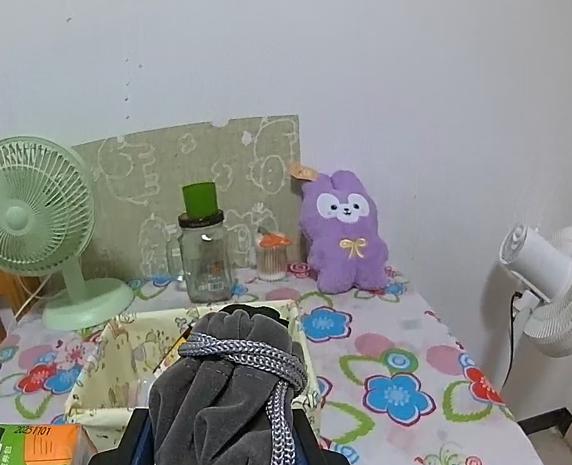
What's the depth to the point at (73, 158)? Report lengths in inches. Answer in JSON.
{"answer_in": 17.7}
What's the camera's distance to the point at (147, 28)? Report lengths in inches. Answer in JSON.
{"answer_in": 23.2}
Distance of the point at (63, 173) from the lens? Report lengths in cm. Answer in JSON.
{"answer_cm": 44.4}
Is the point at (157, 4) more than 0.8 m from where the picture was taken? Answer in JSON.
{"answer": false}
